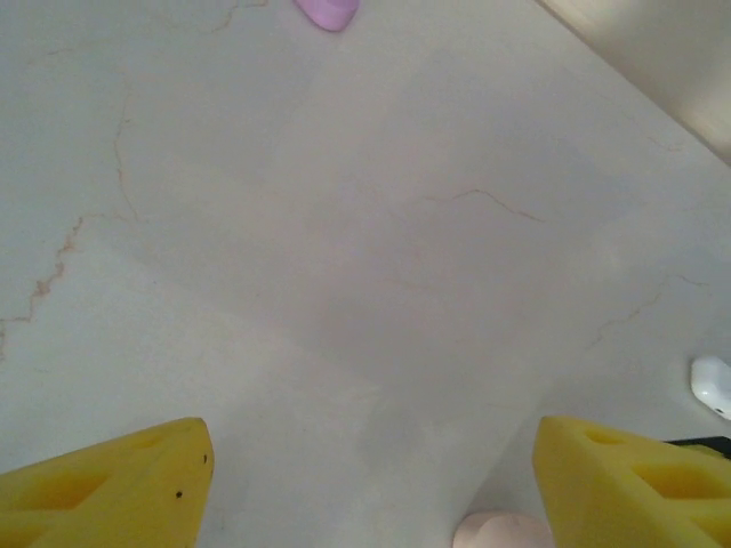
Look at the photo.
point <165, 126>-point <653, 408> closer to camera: Point <165, 126>.
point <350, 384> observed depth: 261 millimetres.
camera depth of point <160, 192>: 249 millimetres.
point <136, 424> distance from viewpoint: 209 millimetres.
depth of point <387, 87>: 352 millimetres.
